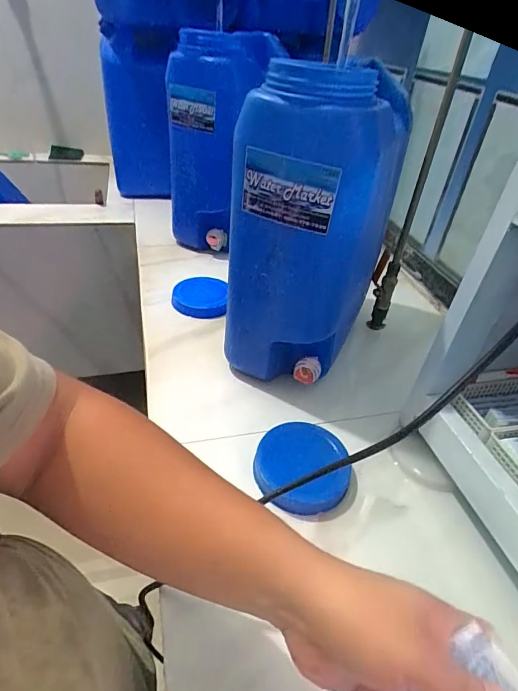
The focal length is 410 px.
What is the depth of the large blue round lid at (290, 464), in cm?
51.9
